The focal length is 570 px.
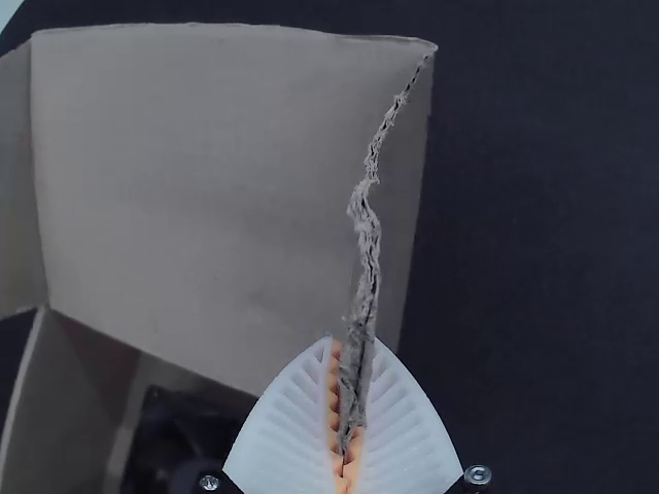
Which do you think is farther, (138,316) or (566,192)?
(566,192)

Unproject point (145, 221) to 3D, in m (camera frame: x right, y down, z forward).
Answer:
(-0.074, -0.014, 0.207)

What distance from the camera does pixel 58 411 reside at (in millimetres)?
248

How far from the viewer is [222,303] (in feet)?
0.663

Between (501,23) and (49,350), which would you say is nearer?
(49,350)

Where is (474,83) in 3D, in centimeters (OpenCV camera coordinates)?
(8.6, -11.0, 33.2)

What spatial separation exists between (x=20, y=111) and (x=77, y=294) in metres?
0.089

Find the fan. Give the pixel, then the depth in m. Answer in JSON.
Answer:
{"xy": [169, 431], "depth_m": 0.269}

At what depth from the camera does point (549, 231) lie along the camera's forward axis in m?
0.288

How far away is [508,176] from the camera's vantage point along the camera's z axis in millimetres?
305

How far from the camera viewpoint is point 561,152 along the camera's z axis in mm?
302

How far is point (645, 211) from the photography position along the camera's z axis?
27.8cm

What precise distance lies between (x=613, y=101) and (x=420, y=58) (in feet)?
0.691

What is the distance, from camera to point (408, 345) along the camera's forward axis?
0.937 feet

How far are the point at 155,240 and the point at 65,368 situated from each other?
0.101m

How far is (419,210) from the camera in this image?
310mm

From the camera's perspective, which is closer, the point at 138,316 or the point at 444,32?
the point at 138,316

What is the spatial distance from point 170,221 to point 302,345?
2.63 inches
